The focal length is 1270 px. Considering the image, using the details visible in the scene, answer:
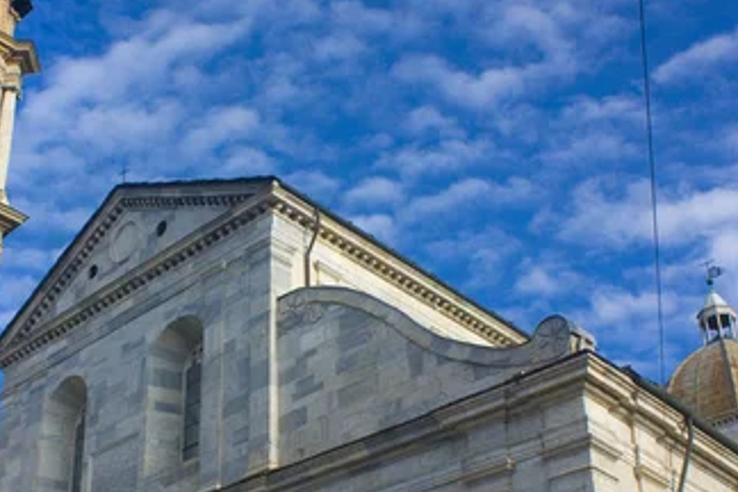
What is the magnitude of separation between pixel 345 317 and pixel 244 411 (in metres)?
2.01

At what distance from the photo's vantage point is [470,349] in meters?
15.1

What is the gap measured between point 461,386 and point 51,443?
9153 millimetres

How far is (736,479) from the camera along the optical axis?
16236 millimetres

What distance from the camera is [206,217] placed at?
65.4 ft

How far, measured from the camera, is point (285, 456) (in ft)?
54.8

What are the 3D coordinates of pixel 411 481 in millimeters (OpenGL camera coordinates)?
(495, -2759, -14799)

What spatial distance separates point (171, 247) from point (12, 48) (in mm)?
23472

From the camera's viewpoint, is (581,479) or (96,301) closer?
(581,479)

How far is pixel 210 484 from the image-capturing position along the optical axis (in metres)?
17.3

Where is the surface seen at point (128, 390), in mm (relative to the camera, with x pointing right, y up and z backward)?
(-3836, -2308, -19951)

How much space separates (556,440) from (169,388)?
7.98 meters

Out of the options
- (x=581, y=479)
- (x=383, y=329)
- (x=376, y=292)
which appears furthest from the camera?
(x=376, y=292)

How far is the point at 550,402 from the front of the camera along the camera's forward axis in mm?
13773

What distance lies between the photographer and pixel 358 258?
64.8ft

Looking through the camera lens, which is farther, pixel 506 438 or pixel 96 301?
pixel 96 301

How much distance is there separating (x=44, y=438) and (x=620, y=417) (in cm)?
1107

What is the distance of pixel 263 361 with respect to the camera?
57.5ft

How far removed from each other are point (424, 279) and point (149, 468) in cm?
544

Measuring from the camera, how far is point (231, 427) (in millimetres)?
17468

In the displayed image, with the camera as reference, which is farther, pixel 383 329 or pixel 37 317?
pixel 37 317

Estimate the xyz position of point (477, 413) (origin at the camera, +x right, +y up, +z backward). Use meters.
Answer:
(1.21, -1.87, -14.24)

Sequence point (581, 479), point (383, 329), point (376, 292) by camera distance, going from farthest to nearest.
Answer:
point (376, 292) → point (383, 329) → point (581, 479)
